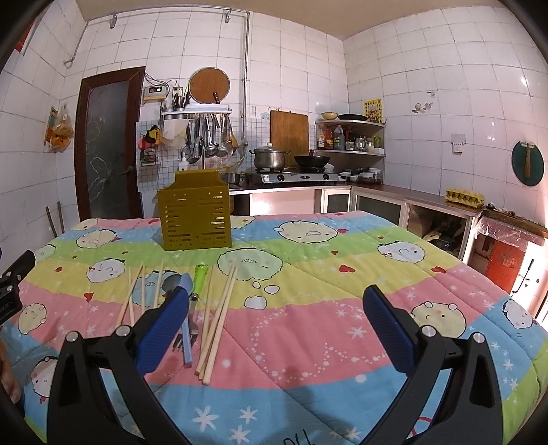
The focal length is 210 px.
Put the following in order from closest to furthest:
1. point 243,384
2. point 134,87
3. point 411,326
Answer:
point 411,326 < point 243,384 < point 134,87

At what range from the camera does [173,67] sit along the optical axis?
1.29 meters

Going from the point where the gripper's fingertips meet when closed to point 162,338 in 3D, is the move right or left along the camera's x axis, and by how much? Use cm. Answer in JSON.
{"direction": "left", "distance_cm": 4.9}

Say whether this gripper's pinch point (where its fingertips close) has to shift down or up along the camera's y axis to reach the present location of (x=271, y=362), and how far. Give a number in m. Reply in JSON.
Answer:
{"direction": "down", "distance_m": 0.092}

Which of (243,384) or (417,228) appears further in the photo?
(417,228)

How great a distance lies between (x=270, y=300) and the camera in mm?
262

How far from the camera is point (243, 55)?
59.73 inches

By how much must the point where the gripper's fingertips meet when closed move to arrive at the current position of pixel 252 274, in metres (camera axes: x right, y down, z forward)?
(-0.036, 0.042, 0.199)

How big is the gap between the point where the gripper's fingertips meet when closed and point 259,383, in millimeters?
101

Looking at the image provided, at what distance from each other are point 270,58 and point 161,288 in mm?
2230

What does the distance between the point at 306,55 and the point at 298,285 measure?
250.0cm

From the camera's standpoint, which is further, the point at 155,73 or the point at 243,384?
the point at 155,73

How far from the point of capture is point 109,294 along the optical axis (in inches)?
9.40

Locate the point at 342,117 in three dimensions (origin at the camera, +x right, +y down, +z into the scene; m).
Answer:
(0.701, -1.108, 1.902)

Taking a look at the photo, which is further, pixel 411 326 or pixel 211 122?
pixel 211 122

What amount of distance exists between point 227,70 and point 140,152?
1054 millimetres

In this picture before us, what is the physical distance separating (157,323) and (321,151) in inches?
89.06

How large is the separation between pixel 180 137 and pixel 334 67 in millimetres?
1998

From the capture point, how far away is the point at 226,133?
1642 mm

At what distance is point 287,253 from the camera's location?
397mm

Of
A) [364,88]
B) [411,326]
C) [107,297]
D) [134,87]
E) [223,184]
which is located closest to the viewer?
[411,326]

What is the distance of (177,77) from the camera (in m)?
1.34

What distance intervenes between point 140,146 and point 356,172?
213.0 centimetres

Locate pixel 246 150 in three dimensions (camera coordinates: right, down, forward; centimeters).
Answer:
(-25.2, -65.4, 176.7)

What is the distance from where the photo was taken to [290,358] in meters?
0.17

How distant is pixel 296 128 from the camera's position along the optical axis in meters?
1.96

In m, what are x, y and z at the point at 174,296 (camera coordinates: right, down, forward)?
(-0.049, 0.035, 0.091)
